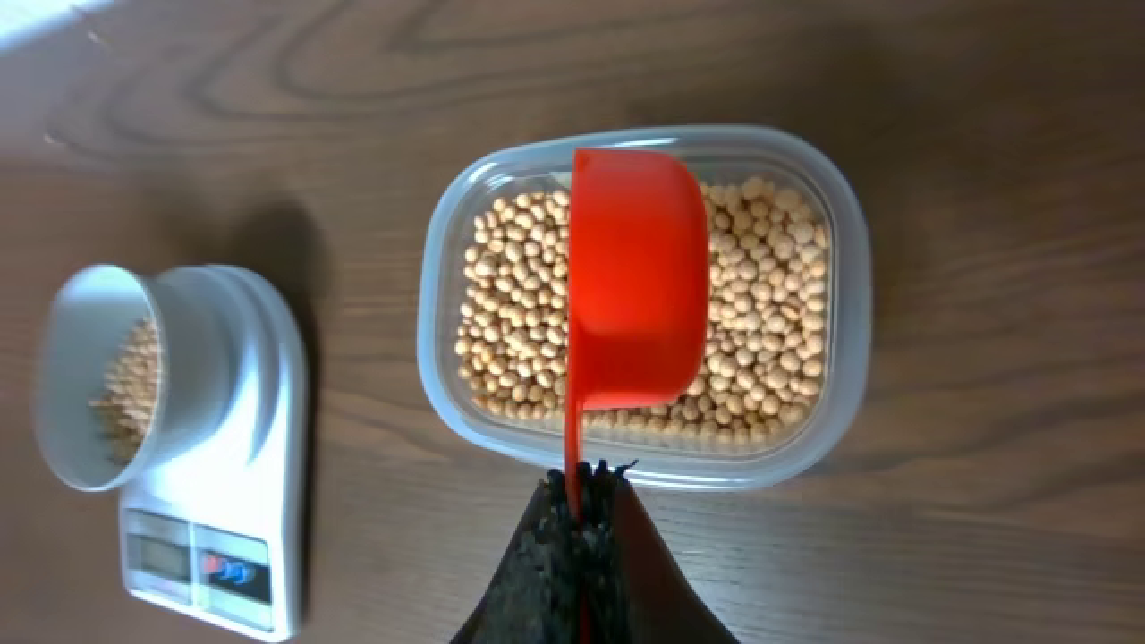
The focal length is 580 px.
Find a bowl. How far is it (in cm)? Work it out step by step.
Position in the image: (110, 297)
Edge pixels: (112, 487), (153, 281)
Size in the image = sqrt((153 - 112)**2 + (487 - 281)**2) = 210 px
Physical size ~ 11.6 cm
Distance from the camera = focal length * physical size / size in the image = 580 * 11.6 / 210 = 32.0 cm
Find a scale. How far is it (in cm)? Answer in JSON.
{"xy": [208, 508], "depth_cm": 35.5}
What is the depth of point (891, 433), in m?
0.227
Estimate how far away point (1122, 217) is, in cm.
20.3
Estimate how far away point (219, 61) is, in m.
0.418
